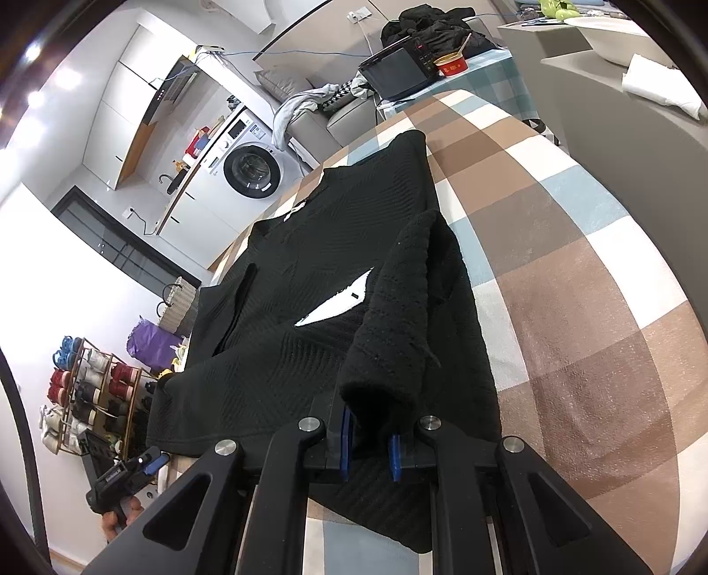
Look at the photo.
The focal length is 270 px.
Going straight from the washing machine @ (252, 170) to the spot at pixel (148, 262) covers 2.11 m.
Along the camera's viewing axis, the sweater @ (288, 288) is 0.28 m out.
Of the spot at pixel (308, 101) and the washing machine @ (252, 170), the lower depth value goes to the spot at pixel (308, 101).
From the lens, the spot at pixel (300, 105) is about 1.60 m away.
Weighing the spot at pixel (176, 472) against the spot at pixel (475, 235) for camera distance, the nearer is the spot at pixel (475, 235).
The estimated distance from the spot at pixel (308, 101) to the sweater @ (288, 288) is 2.05 m.
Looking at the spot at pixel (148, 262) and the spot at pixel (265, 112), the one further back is the spot at pixel (148, 262).
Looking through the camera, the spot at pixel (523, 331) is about 0.13 m away.
